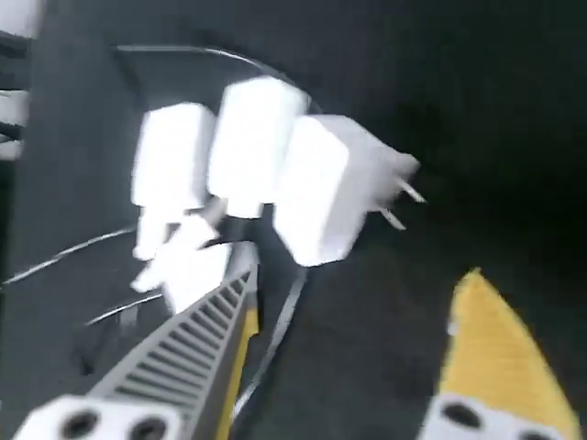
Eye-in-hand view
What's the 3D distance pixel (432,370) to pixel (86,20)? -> 0.32 m
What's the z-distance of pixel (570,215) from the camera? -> 0.12 m
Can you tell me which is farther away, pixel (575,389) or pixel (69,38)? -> pixel (69,38)
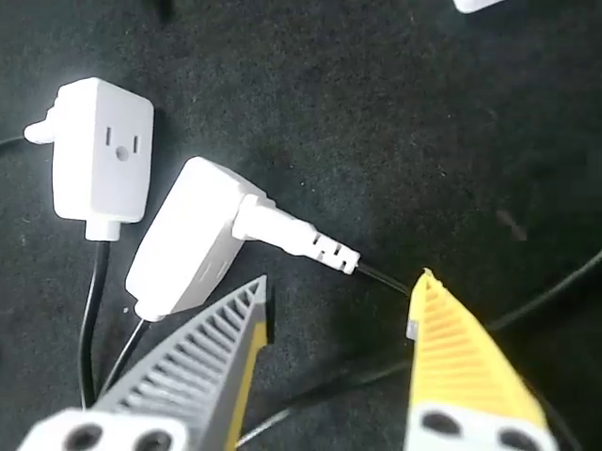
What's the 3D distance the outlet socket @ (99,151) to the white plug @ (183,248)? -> 0.05 m
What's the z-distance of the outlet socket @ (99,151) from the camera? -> 0.15 m
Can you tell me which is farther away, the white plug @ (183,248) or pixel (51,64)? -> pixel (51,64)
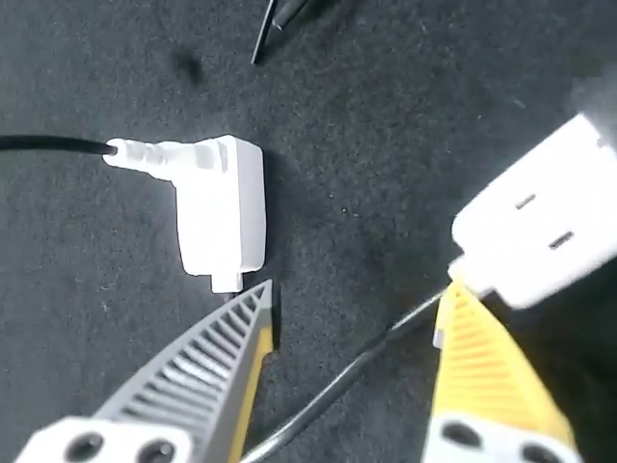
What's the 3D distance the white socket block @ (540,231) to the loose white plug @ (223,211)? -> 0.10 m
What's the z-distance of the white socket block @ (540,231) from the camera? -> 0.11 m
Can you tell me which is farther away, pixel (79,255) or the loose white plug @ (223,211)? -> pixel (79,255)
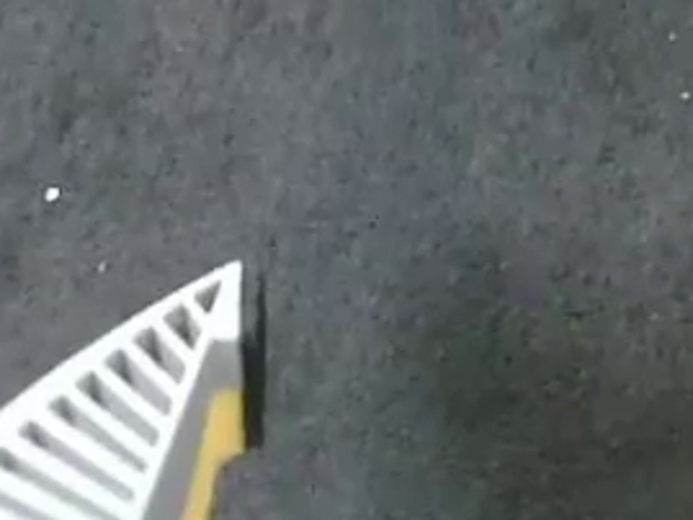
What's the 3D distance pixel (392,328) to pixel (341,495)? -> 0.02 m
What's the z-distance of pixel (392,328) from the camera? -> 0.15 m
